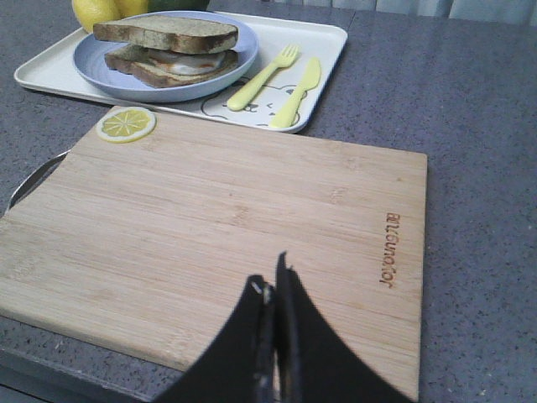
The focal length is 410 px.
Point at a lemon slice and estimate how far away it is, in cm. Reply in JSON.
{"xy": [126, 125], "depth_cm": 42.2}
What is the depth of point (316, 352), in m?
0.075
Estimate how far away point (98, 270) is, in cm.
30.0
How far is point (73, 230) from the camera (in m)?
0.328
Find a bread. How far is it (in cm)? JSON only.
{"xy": [183, 35], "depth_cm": 44.3}
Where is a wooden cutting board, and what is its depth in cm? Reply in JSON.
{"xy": [129, 253], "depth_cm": 31.0}
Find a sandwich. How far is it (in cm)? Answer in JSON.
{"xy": [170, 50], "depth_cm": 48.7}
